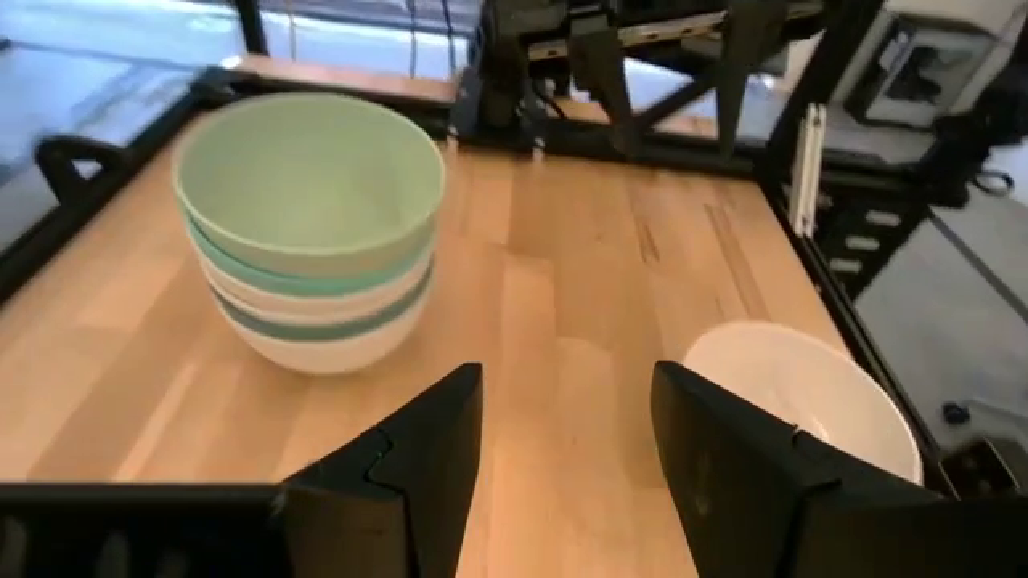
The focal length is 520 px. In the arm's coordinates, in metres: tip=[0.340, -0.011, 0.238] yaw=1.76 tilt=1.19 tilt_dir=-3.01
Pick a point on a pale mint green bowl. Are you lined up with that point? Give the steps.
Pale mint green bowl: at (309, 172)
Spot straight below the gripper: below the image
Gap right in the image: about -0.143 m
Gap up in the image: about 0.259 m
Image right, in the arm's axes = (cos(yaw), sin(yaw)) = (cos(1.76), sin(1.76)) = (-0.188, 0.982)
Image up, in the arm's axes = (-sin(yaw), cos(yaw)) = (-0.982, -0.188)
Move = gap right * image right + gap up * image up = -0.143 * (-0.188, 0.982) + 0.259 * (-0.982, -0.188) = (-0.227, -0.189) m
Goal = tip + move = (0.340, -0.011) + (-0.227, -0.189) = (0.113, -0.200) m
Length of the move = sqrt((-0.227)^2 + (-0.189)^2) = 0.295 m
Lined up (within 0.02 m)? 0.295 >= 0.02, so no
